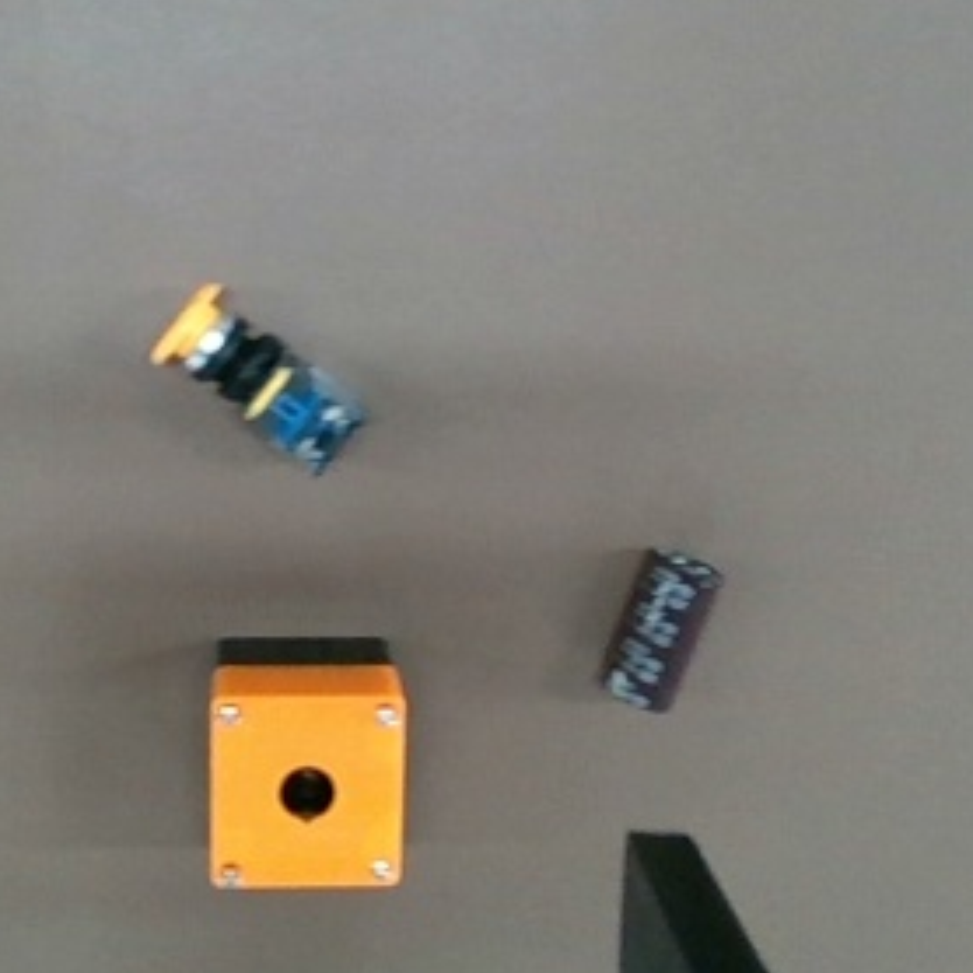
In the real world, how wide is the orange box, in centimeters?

7.2

